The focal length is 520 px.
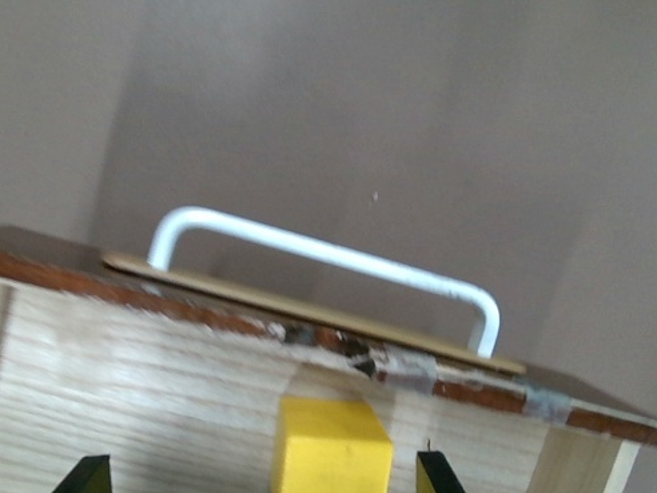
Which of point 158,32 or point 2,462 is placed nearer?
point 2,462

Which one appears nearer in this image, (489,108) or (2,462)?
(2,462)

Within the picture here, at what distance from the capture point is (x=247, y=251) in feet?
1.214

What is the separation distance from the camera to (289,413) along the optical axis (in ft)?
0.785

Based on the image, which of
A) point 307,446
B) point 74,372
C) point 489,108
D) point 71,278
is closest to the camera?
point 71,278

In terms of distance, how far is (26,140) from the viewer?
13.34 inches

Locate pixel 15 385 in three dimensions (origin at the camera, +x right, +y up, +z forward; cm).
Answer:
(-15.7, -7.0, 24.7)

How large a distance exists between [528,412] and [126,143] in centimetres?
29.3

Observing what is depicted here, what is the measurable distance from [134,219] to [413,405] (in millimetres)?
224

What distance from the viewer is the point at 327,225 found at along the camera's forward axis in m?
0.376

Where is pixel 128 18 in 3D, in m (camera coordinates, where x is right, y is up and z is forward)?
(-0.131, 0.150, 0.339)

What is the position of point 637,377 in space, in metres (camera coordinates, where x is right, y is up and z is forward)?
(0.253, -0.107, 0.428)

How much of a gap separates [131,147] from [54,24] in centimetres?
9.0

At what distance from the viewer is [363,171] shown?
0.374 m

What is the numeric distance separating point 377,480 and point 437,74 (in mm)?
275

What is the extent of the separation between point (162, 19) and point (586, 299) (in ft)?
1.223

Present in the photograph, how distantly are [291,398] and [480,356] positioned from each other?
9.5cm

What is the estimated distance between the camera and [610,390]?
42.7 cm

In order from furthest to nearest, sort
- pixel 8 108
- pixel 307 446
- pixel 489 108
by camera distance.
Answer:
pixel 489 108 → pixel 8 108 → pixel 307 446

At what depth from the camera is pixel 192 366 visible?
0.843 feet

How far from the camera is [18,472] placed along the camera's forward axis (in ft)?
0.824

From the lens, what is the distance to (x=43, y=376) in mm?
248

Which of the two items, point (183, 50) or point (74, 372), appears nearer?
point (74, 372)
